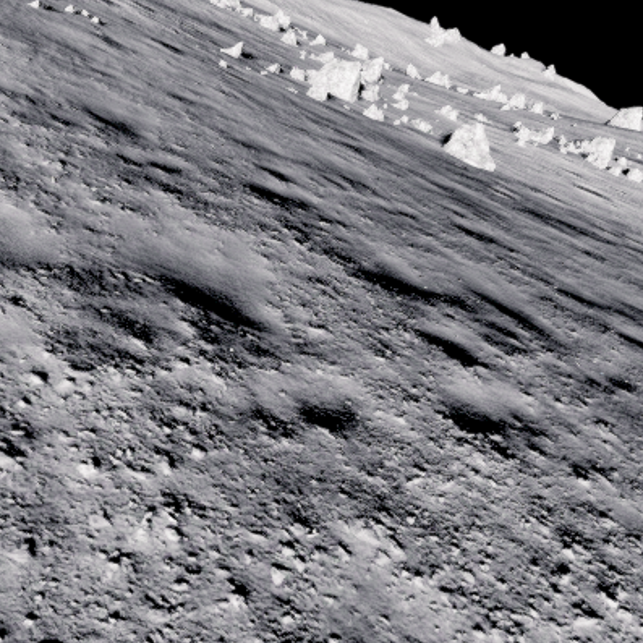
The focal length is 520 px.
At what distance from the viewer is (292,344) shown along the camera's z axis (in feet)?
13.1

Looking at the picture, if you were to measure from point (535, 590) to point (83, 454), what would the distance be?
8.12ft

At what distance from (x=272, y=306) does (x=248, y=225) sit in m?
1.60

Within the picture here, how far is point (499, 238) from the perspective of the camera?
9.63 metres

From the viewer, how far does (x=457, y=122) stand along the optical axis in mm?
25582

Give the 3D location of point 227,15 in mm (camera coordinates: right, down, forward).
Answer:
(-5764, -18850, 30756)

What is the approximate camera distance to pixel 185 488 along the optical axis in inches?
102

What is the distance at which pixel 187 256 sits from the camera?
4.51 metres

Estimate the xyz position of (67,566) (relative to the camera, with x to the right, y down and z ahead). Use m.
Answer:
(-1.00, 0.95, 2.08)

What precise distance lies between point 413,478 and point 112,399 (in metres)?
1.85

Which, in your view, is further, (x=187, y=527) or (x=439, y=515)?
(x=439, y=515)

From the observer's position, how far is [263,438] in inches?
121

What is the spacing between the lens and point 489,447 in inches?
153

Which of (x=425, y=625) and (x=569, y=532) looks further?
(x=569, y=532)

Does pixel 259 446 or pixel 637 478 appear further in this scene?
pixel 637 478

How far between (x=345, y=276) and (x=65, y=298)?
2.87 meters

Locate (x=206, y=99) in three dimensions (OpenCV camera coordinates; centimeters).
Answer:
(-231, -448, 1017)

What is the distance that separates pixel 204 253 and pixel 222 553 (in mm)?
2912

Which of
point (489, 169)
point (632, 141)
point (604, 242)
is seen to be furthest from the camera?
point (632, 141)

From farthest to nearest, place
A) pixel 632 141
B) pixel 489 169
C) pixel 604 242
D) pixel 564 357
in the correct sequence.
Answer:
pixel 632 141, pixel 489 169, pixel 604 242, pixel 564 357

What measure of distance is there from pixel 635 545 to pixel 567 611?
3.49 feet

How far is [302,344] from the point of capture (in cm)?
406

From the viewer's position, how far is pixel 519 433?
4.20m
